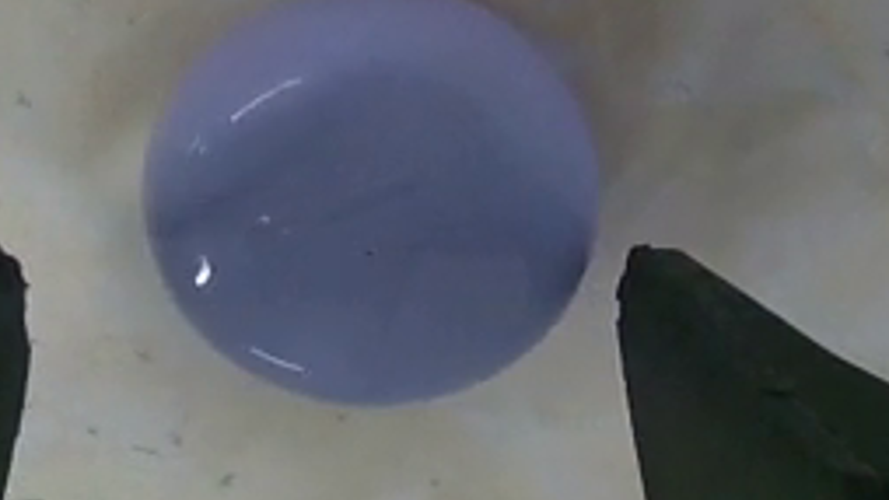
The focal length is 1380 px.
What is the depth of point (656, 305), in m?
0.129
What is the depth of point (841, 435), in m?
0.091
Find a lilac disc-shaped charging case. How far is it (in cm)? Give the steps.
Position in the image: (372, 180)
Edge pixels: (145, 194), (596, 194)
Span in the image = 596 - 145 = 451 px
Real span ≈ 4.8 cm
Distance = focal length · real span / span in the image = 1380 · 4.8 / 451 = 14.7 cm
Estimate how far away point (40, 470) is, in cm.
18.4
